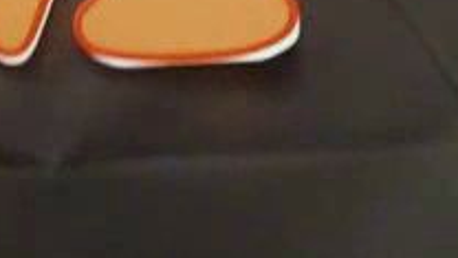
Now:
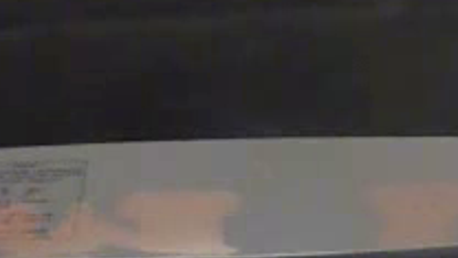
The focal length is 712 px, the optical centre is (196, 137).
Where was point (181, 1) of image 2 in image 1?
out of view
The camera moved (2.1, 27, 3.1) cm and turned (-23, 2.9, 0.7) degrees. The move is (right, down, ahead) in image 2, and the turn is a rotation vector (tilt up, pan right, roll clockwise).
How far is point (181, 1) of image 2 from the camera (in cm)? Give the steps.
In image 1: out of view, so can't triangulate
Depth ≈ 66.3 cm
